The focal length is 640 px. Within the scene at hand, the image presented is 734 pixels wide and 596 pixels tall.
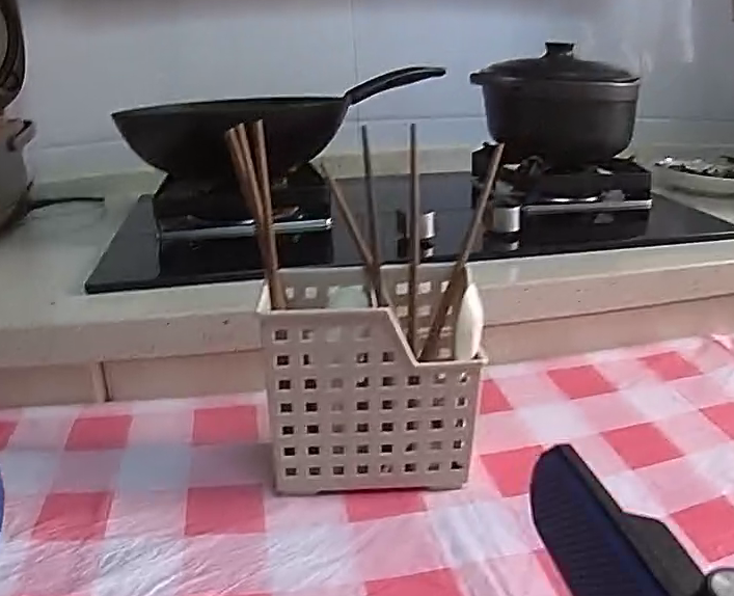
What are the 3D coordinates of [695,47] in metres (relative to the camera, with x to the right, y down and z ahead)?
(0.739, -0.530, 1.201)

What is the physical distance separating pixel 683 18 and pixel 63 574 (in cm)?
143.5

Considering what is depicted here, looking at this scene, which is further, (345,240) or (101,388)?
(345,240)

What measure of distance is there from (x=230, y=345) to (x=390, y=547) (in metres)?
0.238

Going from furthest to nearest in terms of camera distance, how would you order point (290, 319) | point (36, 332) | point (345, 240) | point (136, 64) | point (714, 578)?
point (136, 64) > point (345, 240) > point (36, 332) > point (290, 319) > point (714, 578)

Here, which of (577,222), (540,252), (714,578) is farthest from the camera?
(577,222)

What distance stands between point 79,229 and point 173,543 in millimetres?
568

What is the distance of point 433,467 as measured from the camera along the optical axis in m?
0.452

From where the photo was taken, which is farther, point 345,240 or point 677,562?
point 345,240

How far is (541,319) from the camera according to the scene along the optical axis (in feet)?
2.044

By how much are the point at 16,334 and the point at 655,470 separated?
0.554 metres

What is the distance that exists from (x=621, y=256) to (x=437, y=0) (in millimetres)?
643

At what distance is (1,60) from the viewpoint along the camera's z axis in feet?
2.792

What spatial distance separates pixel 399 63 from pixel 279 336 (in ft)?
2.684

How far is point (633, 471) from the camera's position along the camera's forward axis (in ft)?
1.525

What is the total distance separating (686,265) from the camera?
25.10 inches

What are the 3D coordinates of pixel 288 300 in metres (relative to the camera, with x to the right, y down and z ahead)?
(-0.058, 0.002, 0.474)

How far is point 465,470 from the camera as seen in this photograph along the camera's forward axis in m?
0.451

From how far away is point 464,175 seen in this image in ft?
3.484

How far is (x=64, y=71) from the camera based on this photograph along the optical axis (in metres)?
0.963

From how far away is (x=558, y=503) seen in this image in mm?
111

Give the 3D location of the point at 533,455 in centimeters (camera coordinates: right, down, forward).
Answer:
(13.5, 12.5, 49.4)
